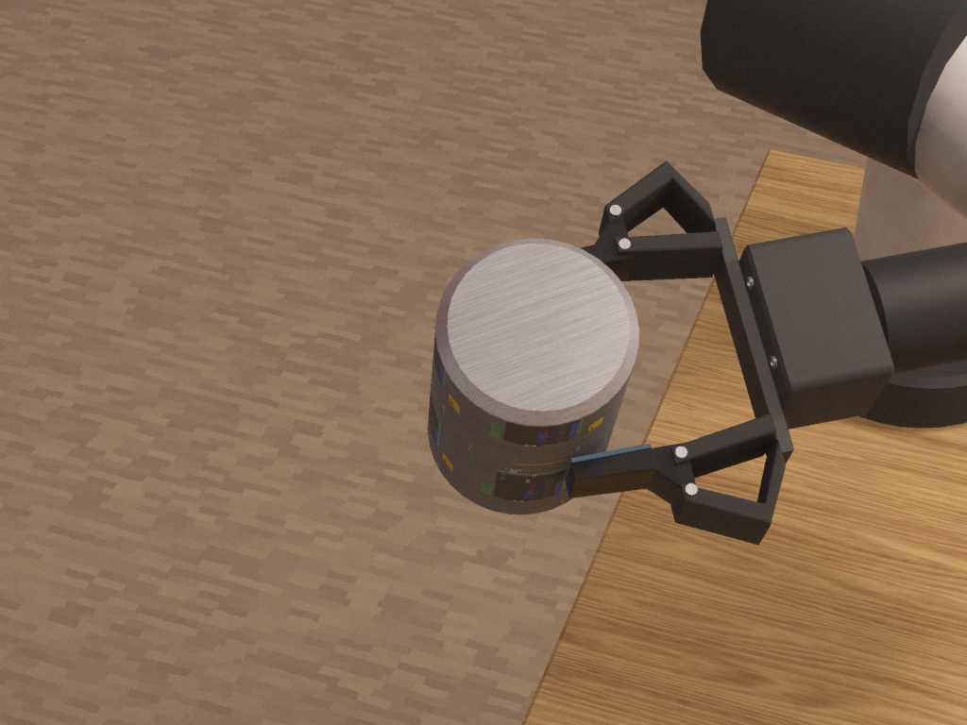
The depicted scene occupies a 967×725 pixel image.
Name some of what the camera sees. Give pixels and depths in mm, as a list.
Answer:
- can [527,371]: 711 mm

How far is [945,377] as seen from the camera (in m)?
1.01

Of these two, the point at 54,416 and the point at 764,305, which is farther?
the point at 54,416

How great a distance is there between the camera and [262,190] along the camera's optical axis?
8.692 feet

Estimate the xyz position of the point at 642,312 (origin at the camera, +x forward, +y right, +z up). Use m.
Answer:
(2.463, 0.197, 0.061)

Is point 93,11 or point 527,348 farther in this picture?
point 93,11

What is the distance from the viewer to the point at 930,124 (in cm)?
81.0

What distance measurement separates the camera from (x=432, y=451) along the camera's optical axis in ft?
2.64

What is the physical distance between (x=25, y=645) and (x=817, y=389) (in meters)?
1.45

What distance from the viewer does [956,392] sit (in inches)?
39.84

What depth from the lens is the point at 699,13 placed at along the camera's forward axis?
300.2cm

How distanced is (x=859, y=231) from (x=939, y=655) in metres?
0.23

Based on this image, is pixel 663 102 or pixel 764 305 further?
pixel 663 102

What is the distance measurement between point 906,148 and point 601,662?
271 millimetres

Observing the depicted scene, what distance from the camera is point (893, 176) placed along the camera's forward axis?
0.97 metres

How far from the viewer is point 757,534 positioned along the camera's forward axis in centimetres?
75.1

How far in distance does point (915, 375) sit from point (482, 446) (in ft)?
1.14

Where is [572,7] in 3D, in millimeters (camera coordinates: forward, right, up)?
(3013, 135, 537)
